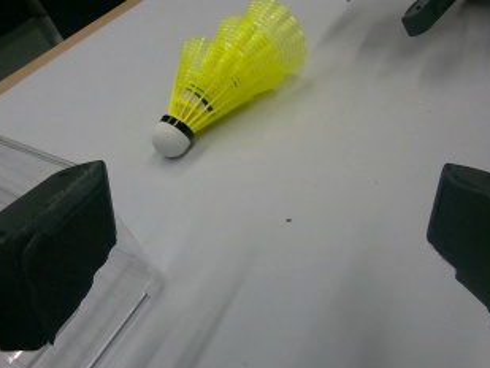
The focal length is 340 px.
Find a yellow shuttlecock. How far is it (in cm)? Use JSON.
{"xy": [232, 67], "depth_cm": 24.6}
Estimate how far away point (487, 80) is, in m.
0.24
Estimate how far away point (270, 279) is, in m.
0.17
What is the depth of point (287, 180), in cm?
21.5
